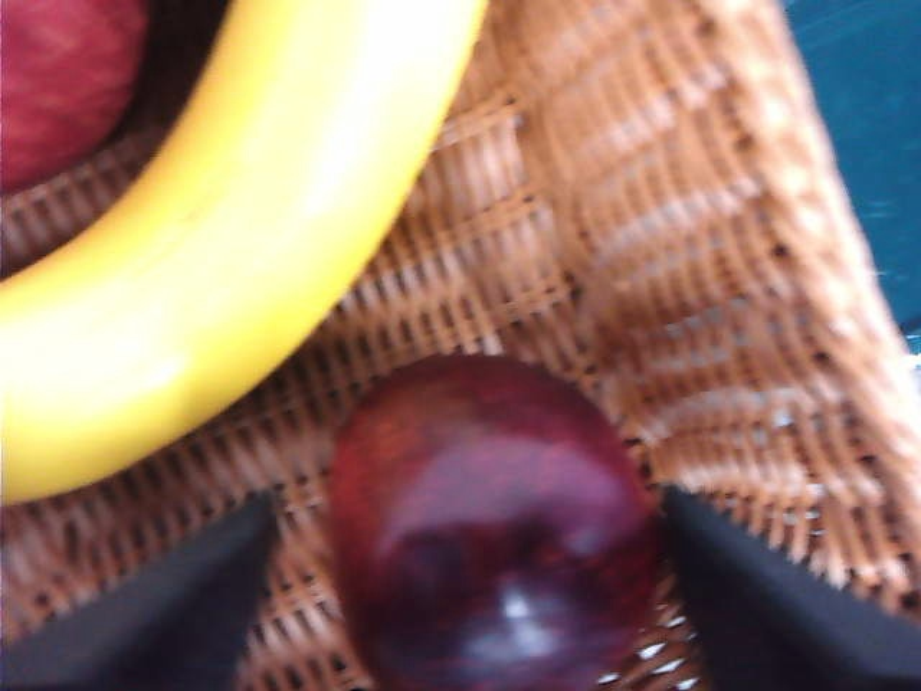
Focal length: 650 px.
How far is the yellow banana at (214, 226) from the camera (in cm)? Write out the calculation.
True span ≈ 4.2 cm
Edges: (145, 169), (323, 317)
Apparent span = √((323 - 145)² + (317 - 169)²) = 231 px
Depth = focal length · true span / apparent span = 650 · 4.2 / 231 = 11.8 cm
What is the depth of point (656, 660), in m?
0.139
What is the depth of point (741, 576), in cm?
8.8
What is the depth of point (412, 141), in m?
0.118
